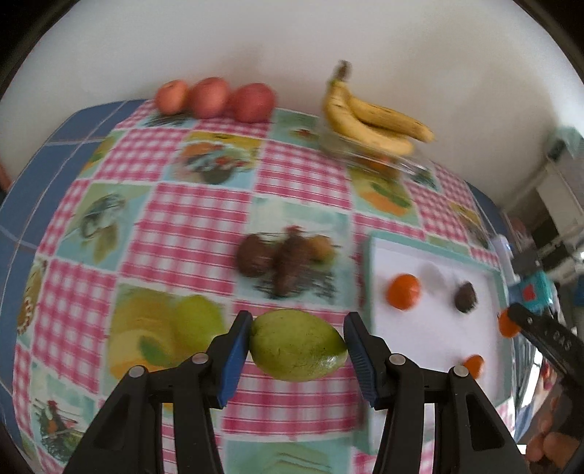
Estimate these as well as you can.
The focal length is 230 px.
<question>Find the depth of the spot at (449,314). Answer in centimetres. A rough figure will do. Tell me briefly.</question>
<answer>It's about 24 centimeters away.</answer>
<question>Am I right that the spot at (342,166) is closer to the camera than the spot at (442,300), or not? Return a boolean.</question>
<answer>false</answer>
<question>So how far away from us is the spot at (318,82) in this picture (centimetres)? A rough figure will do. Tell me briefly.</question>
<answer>It's 33 centimeters away.</answer>
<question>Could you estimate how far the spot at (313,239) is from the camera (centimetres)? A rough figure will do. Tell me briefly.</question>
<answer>Roughly 22 centimeters.</answer>
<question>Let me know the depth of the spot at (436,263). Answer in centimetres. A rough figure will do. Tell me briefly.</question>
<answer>It's 28 centimeters away.</answer>
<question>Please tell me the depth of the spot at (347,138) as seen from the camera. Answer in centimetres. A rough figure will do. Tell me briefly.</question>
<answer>It's 27 centimeters away.</answer>
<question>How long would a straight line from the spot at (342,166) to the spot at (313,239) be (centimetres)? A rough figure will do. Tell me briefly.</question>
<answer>It comes to 17 centimeters.</answer>
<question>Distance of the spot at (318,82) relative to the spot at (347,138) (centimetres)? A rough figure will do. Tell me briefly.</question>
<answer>They're about 19 centimeters apart.</answer>
